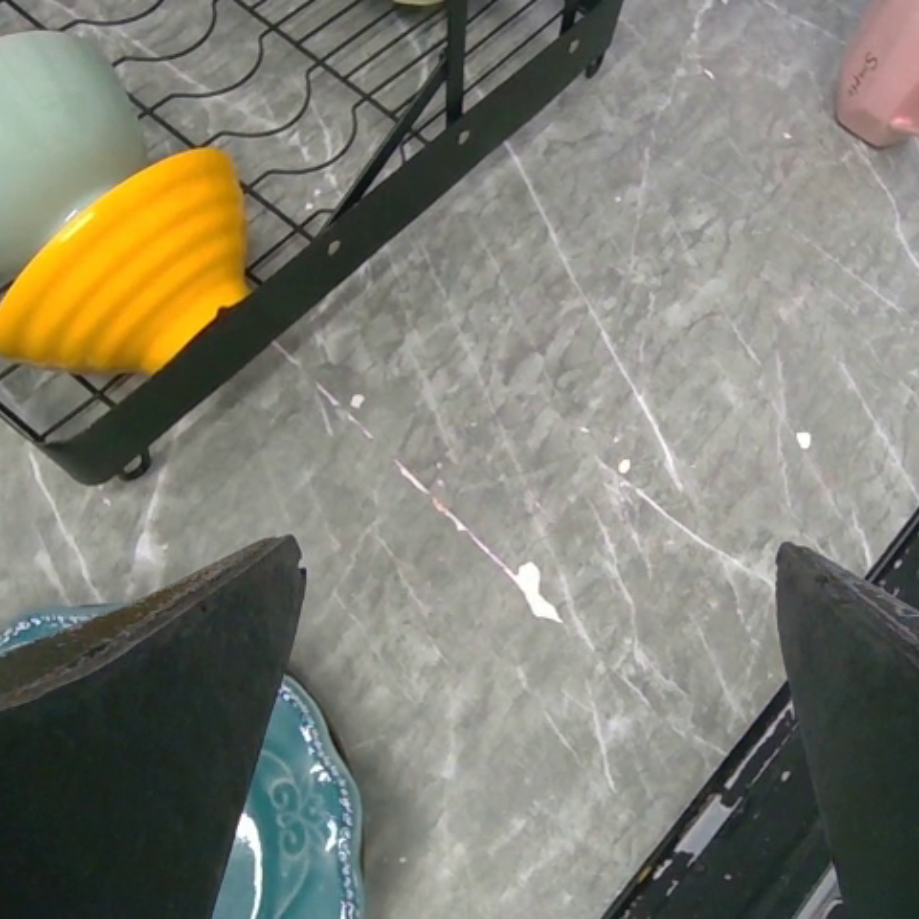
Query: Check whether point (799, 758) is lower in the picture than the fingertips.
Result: Yes.
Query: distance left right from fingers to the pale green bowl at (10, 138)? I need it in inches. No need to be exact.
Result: Left by 8 inches.
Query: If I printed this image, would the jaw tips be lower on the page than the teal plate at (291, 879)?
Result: No.
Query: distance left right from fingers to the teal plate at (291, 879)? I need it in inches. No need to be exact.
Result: Left by 4 inches.
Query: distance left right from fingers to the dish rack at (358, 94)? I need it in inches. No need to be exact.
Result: Left by 5 inches.
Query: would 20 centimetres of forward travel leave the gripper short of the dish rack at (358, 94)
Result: Yes.
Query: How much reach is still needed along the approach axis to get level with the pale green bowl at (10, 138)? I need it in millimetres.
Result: Around 214 millimetres.
